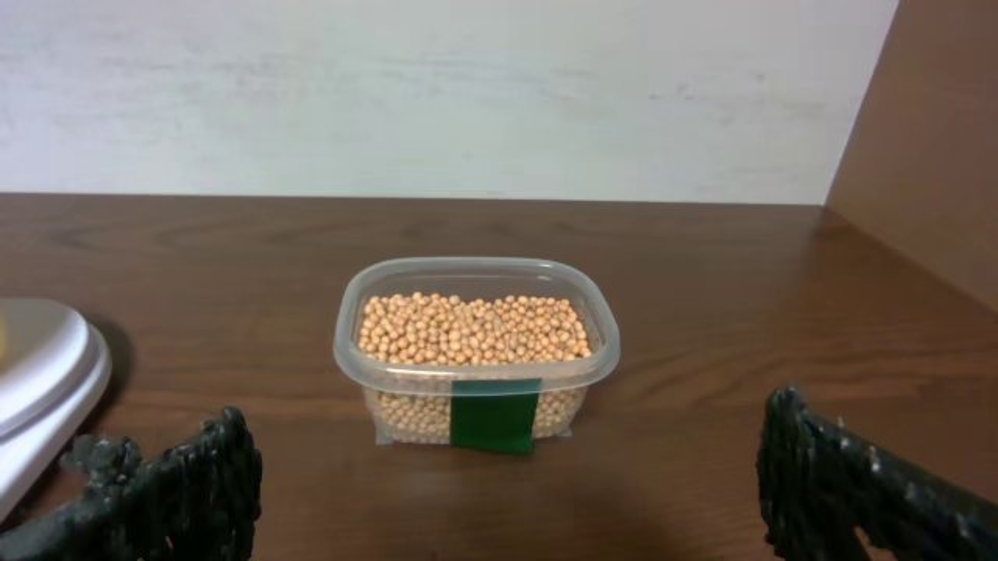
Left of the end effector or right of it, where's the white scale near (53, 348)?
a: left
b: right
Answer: a: left
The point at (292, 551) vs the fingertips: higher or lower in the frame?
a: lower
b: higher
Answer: a: lower
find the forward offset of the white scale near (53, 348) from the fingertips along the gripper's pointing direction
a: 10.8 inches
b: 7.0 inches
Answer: b: 7.0 inches
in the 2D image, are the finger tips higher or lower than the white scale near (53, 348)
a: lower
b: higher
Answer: a: lower
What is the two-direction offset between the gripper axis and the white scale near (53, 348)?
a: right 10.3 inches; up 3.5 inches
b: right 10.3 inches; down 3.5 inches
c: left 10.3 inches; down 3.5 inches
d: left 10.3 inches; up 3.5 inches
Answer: c: left 10.3 inches; down 3.5 inches
